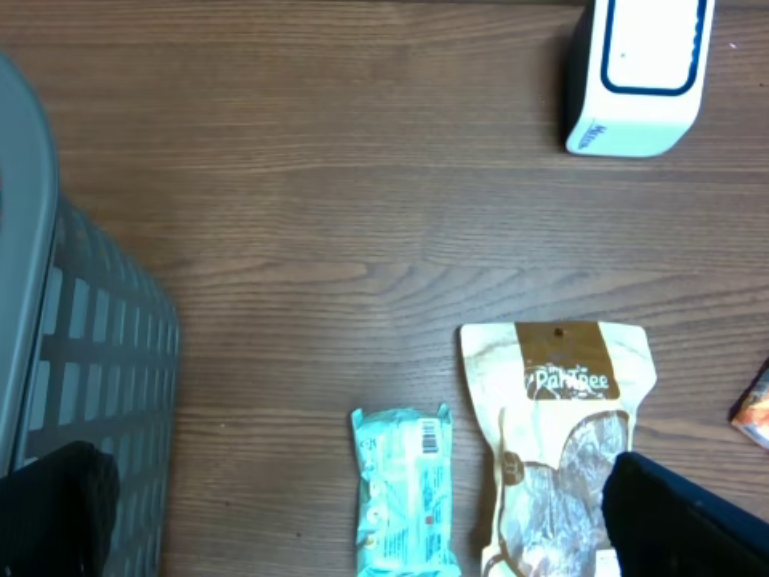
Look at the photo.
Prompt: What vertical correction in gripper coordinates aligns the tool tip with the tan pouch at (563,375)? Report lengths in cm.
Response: down by 15.7 centimetres

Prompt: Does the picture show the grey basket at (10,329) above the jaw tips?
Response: yes

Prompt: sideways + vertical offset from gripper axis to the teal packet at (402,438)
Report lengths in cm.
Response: right by 3.5 centimetres, down by 20.2 centimetres

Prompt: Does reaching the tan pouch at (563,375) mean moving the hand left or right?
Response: right

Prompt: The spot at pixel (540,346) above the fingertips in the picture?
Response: yes

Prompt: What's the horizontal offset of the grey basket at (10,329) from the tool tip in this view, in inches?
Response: left by 3.4 inches

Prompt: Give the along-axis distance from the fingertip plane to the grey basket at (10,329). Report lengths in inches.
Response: approx. 1.7 inches

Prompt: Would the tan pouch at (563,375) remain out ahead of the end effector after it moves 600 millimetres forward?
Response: no

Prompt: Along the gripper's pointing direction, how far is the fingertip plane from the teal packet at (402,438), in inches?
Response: approx. 9.3 inches

